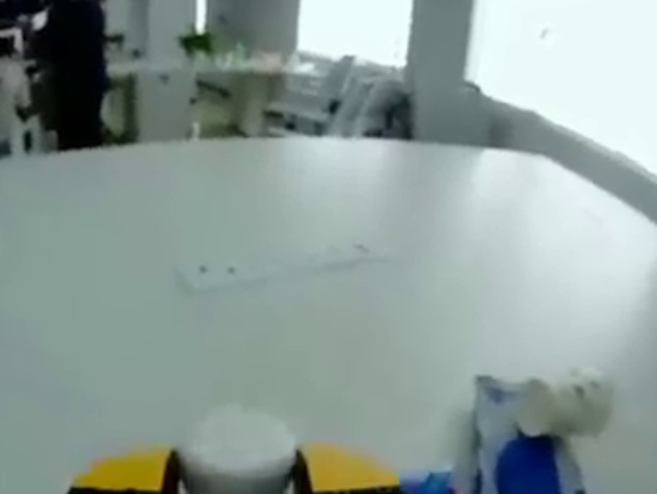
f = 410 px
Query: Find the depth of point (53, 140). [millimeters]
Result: 2054mm
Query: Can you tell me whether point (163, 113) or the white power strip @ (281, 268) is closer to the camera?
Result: The white power strip @ (281, 268)
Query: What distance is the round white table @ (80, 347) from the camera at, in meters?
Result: 0.316m
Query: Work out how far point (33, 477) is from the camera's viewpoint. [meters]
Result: 0.195m
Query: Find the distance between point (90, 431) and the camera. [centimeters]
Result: 24.6cm
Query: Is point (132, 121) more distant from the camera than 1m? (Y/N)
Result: Y
